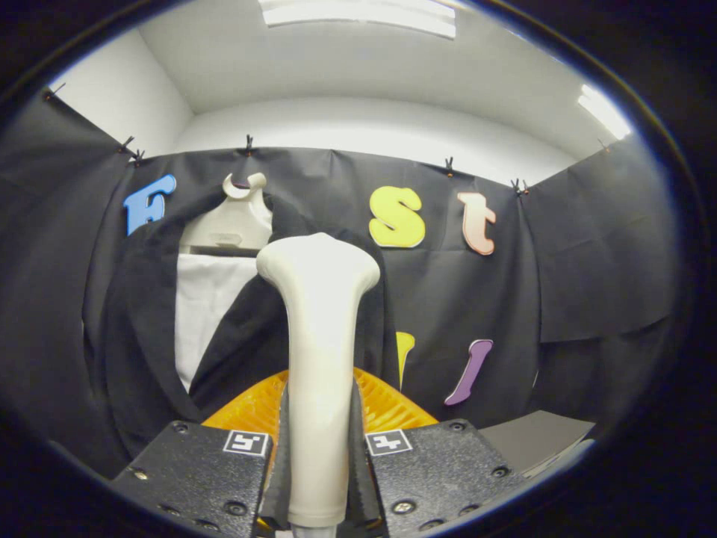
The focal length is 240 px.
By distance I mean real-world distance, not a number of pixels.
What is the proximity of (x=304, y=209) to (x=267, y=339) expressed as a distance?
62.0 centimetres

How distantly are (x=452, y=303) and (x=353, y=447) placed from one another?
0.73 m

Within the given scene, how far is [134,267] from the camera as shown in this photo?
20.3cm

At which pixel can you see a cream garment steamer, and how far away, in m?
(318, 359), 0.111 m

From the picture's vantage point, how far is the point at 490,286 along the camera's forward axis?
0.77 metres

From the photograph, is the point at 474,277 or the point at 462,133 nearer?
the point at 474,277

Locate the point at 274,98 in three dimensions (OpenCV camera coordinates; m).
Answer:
(-0.611, -1.634, 1.391)

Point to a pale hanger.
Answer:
(234, 217)

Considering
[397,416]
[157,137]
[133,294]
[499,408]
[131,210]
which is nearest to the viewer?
[397,416]

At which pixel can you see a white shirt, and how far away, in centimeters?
(208, 314), 21.5 centimeters

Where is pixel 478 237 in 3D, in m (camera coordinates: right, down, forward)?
(0.443, -0.129, 0.796)

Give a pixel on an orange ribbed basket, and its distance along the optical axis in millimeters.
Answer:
(395, 407), 92 millimeters

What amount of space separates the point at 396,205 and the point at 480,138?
1043mm

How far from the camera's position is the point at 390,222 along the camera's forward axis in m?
0.77

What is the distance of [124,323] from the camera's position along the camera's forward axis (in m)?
0.17

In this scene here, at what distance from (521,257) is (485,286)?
0.821ft

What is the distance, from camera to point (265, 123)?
1.28m

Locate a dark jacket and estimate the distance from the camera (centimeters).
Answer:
(137, 336), 16.9 centimeters

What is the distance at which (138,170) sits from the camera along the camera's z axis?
2.027 ft

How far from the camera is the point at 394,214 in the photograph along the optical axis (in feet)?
2.57

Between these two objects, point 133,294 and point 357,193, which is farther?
point 357,193

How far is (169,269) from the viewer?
0.728 feet
